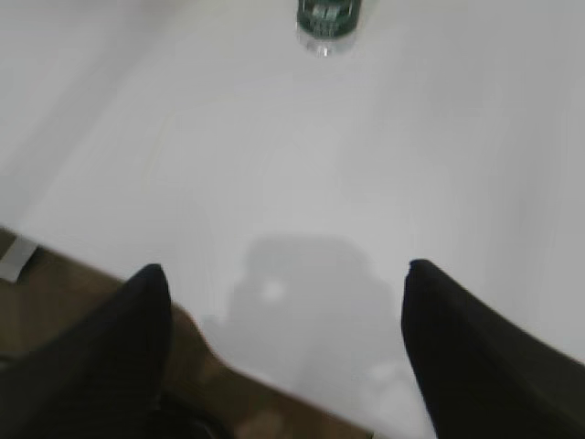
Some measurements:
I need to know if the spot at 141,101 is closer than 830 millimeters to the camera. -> Yes
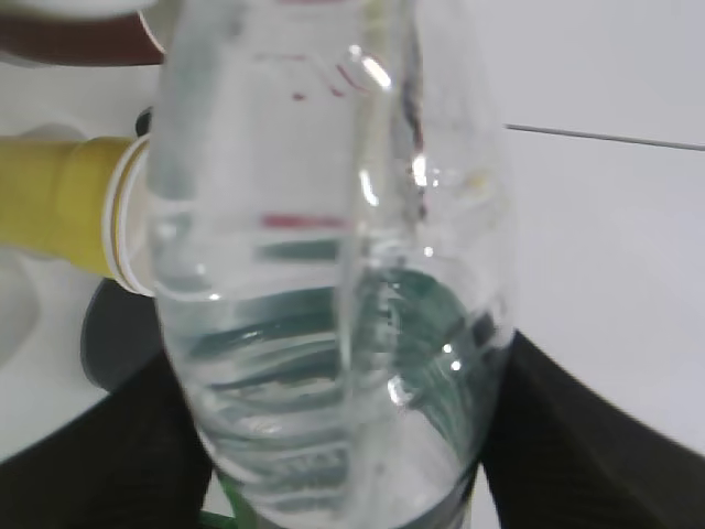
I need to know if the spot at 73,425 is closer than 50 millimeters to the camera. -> No
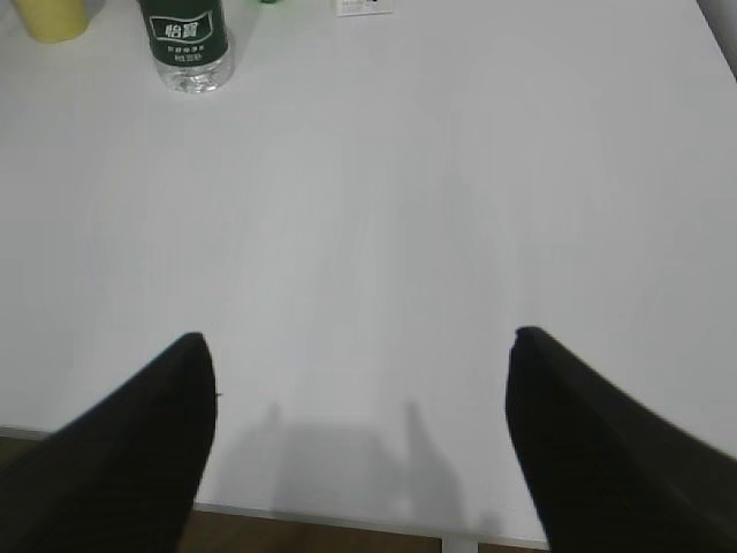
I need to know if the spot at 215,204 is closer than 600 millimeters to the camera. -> Yes
